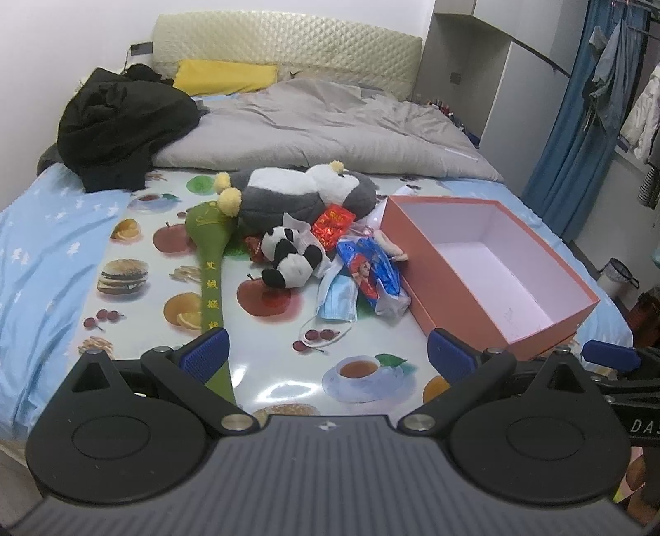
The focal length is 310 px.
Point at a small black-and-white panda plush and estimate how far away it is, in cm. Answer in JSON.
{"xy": [292, 269], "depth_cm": 46.4}
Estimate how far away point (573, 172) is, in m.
1.74
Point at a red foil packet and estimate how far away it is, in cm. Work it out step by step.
Position in the image: (333, 224)
Edge pixels: (319, 217), (343, 235)
Size in pixels = sqrt((343 - 319)**2 + (235 - 217)**2) = 30 px
True size ~ 5.4 cm
Distance = focal length * true size / size in pixels = 310 * 5.4 / 30 = 55.8 cm
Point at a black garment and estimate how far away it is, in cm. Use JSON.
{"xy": [118, 120], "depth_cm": 57.8}
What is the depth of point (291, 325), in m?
0.43
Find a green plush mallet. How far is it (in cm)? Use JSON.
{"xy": [209, 227], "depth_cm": 49.9}
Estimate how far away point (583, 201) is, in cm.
173.8
